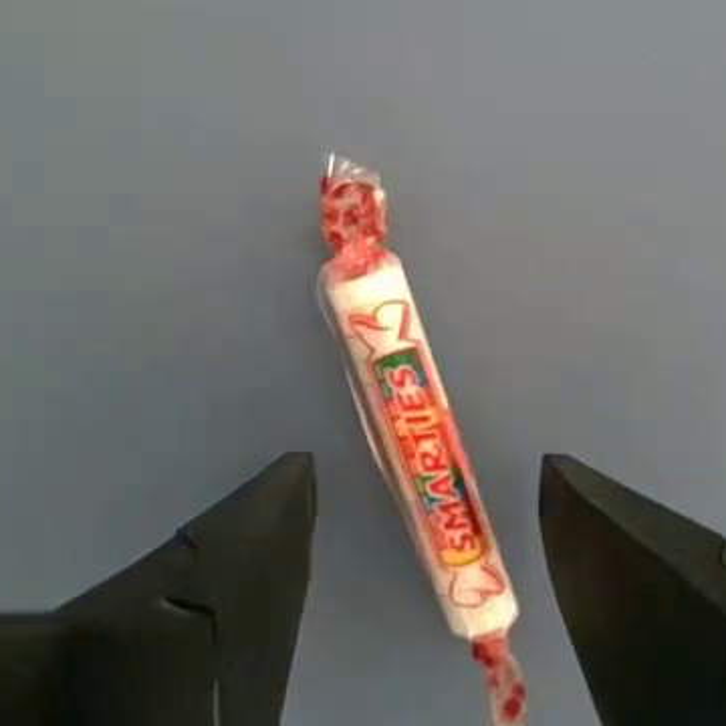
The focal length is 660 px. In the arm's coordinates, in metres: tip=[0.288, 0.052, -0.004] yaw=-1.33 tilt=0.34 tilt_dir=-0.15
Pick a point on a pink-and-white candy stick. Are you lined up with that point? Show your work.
Pink-and-white candy stick: pixel (408, 436)
Going straight down, the gripper lands at: (434, 476)
Gap right in the image: about -0.005 m
Gap up in the image: about 0.007 m
Image right, in the arm's axes = (cos(yaw), sin(yaw)) = (cos(-1.33), sin(-1.33)) = (0.238, -0.971)
Image up, in the arm's axes = (-sin(yaw), cos(yaw)) = (0.971, 0.238)
Move = gap right * image right + gap up * image up = -0.005 * (0.238, -0.971) + 0.007 * (0.971, 0.238) = (0.006, 0.007) m
New position = tip + move = (0.288, 0.052) + (0.006, 0.007) = (0.294, 0.059) m
Length of the move = sqrt(0.006^2 + 0.007^2) = 0.009 m
Lined up (within 0.02 m)? 0.009 < 0.02, so yes
